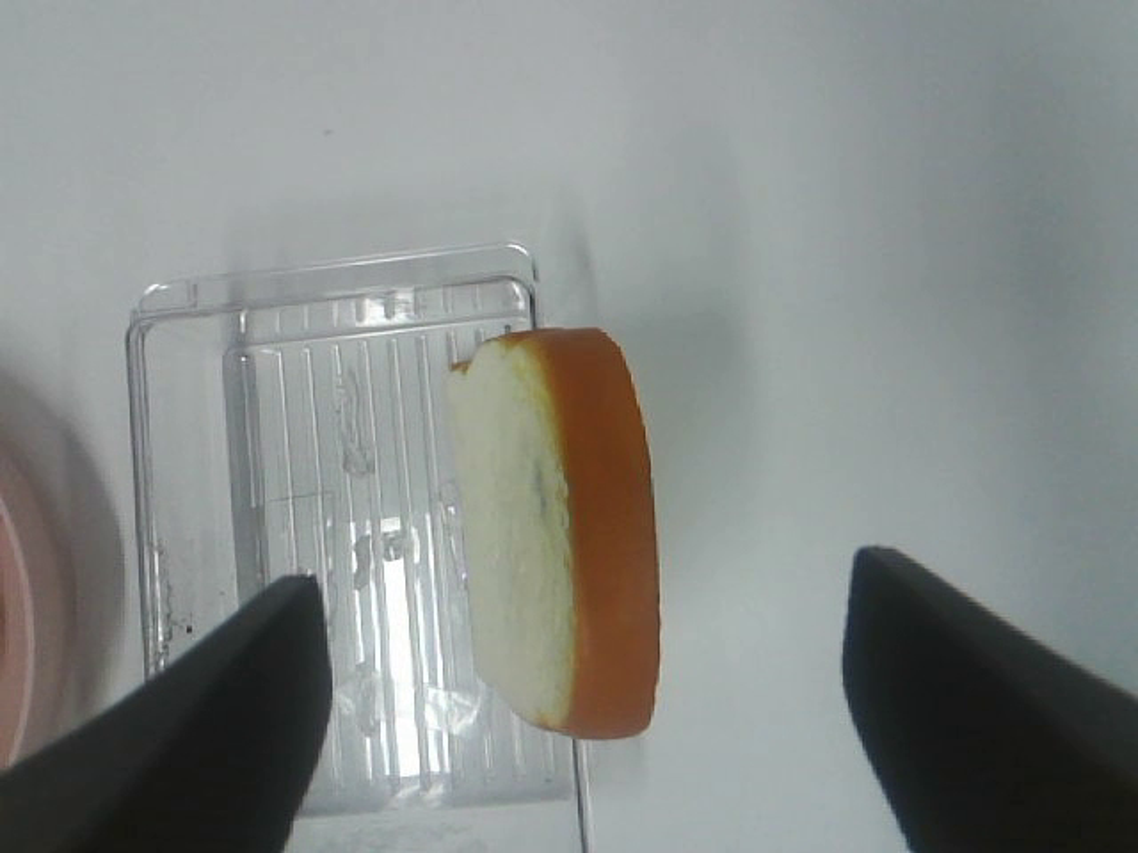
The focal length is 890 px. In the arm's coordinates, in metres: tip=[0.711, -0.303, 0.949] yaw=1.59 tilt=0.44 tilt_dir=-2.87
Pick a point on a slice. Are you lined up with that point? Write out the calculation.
Slice: at (552, 448)
Where the gripper would land: (600, 565)
Gap right in the picture ≈ -0.011 m
Gap up in the picture ≈ 0.024 m
Picture right, in the arm's axes = (cos(yaw), sin(yaw)) = (cos(1.59), sin(1.59)) = (-0.019, 1.000)
Picture up, in the arm's axes = (-sin(yaw), cos(yaw)) = (-1.000, -0.019)
Move = gap right × picture right + gap up × picture up = -0.011 × (-0.019, 1.000) + 0.024 × (-1.000, -0.019) = (-0.024, -0.011) m
Target = tip + move = (0.711, -0.303) + (-0.024, -0.011) = (0.687, -0.314) m
Length of the move = √((-0.024)² + (-0.011)²) = 0.026 m
Lined up (within 0.02 m)? 0.026 ≥ 0.02, so no
